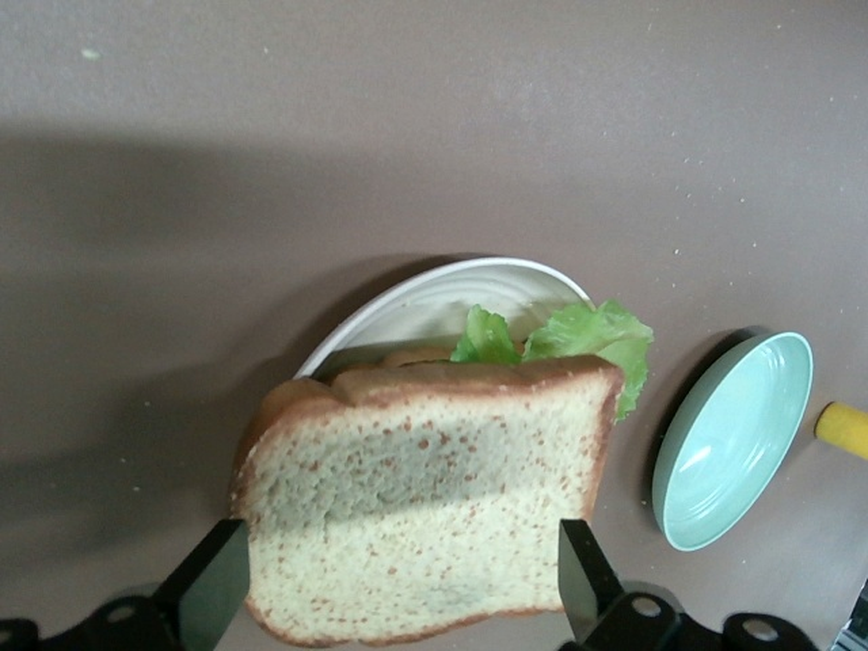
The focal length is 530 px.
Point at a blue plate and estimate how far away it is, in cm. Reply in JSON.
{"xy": [734, 427], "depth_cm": 46.8}
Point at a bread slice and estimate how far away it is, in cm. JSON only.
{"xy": [404, 494], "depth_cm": 18.5}
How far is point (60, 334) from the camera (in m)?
0.164
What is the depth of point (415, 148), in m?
0.210
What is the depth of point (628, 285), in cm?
31.8
